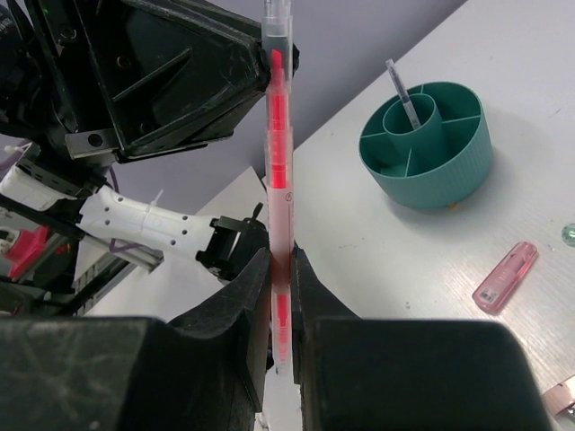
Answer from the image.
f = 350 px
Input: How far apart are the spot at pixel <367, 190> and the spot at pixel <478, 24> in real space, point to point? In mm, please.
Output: About 350 mm.
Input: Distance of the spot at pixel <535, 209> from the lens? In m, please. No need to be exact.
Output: About 0.39 m.
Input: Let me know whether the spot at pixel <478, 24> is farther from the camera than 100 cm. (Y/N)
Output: N.
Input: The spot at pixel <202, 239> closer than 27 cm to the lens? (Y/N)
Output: N.
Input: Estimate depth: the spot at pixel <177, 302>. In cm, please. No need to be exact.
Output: About 66 cm.
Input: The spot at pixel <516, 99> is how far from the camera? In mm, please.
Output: About 474 mm.
